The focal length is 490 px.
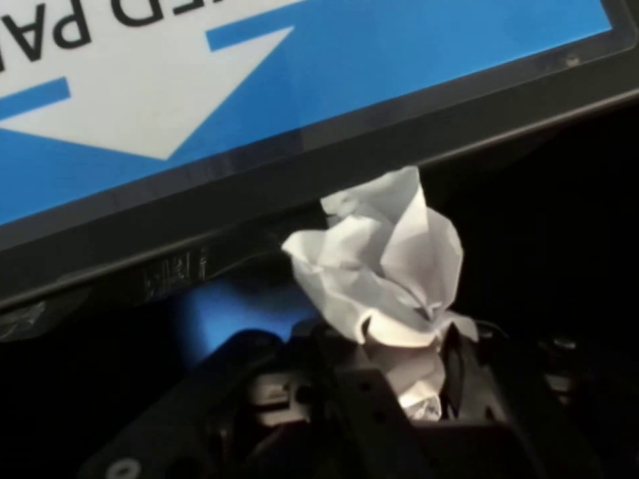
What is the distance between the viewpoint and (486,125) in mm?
158

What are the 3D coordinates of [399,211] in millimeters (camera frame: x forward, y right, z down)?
(146, 24, -8)

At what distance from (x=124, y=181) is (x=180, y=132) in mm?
24

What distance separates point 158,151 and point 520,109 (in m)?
0.116

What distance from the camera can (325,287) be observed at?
0.133 meters

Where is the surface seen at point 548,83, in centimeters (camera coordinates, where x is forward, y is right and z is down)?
(15.9, 7.2, -4.9)

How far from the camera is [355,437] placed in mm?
81

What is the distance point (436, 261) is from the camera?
14.0 centimetres

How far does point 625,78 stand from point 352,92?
8.6 centimetres

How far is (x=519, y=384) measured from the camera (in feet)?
0.324

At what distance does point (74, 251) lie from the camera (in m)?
0.150

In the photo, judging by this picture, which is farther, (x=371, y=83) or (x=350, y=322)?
(x=371, y=83)

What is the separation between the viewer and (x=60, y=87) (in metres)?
0.155

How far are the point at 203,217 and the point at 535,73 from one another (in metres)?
0.115

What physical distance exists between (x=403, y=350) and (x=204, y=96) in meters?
0.099

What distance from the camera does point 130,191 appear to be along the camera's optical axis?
152 mm

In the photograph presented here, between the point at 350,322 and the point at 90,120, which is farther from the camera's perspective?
the point at 90,120

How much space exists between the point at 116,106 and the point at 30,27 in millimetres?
40

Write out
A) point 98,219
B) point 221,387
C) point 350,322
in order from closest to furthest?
1. point 221,387
2. point 350,322
3. point 98,219

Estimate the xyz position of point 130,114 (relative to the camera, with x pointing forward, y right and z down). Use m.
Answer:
(0.154, -0.061, -0.040)

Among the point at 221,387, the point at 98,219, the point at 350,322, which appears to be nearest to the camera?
the point at 221,387

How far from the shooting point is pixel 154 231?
0.152m

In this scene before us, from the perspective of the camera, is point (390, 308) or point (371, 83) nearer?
point (390, 308)
